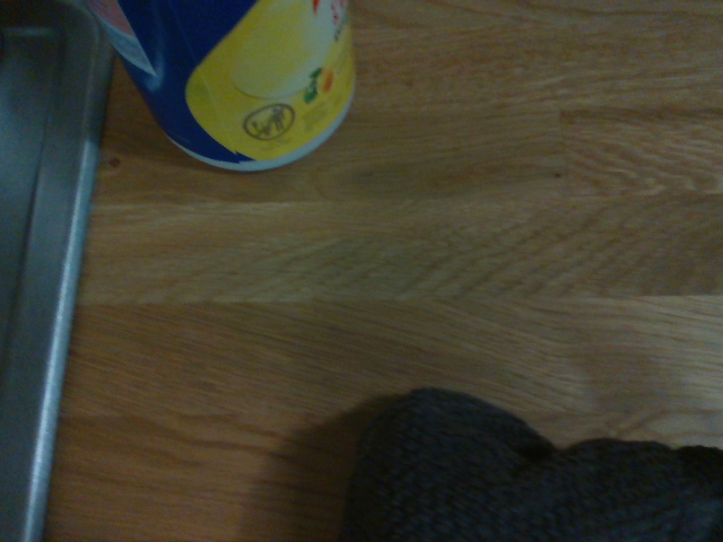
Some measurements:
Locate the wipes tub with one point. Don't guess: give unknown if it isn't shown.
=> x=243, y=85
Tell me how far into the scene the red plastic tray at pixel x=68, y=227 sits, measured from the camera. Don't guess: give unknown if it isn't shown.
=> unknown
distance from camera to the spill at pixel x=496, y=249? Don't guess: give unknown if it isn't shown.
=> unknown
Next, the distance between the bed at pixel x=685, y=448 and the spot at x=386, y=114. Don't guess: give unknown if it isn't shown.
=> unknown
